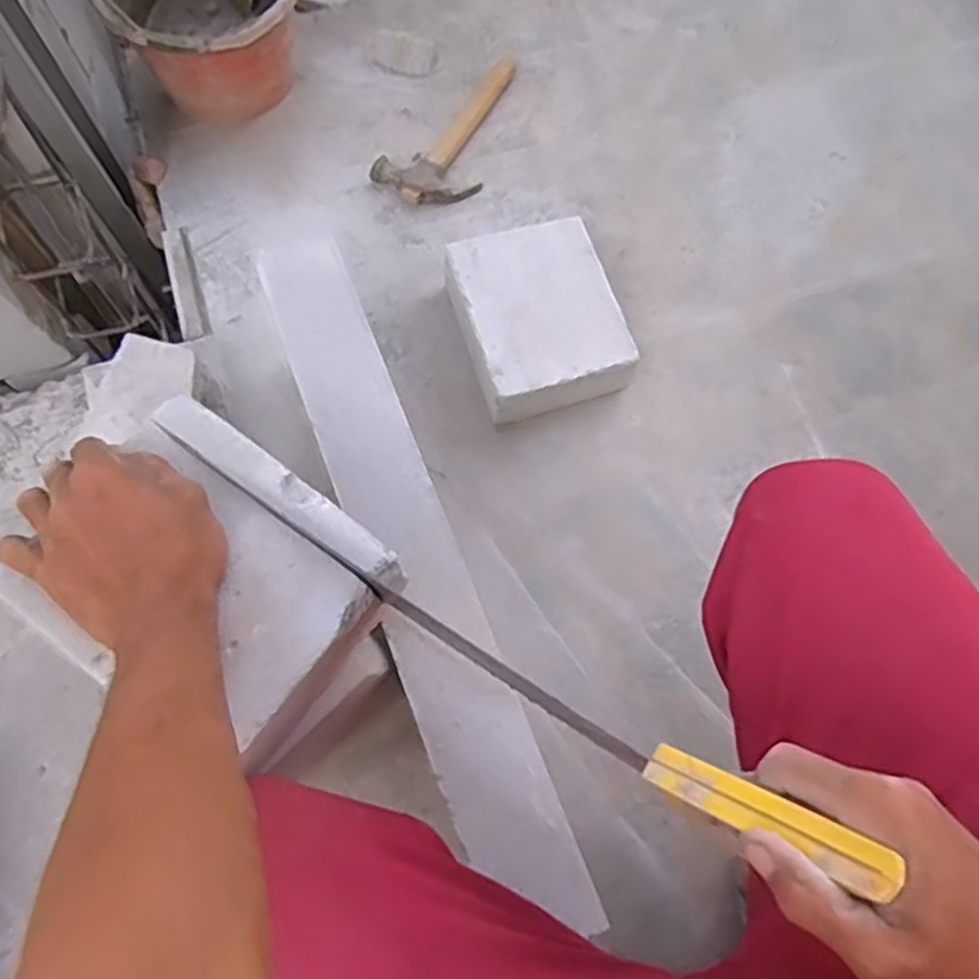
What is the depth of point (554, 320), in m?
0.797
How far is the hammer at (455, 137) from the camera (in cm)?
95.0
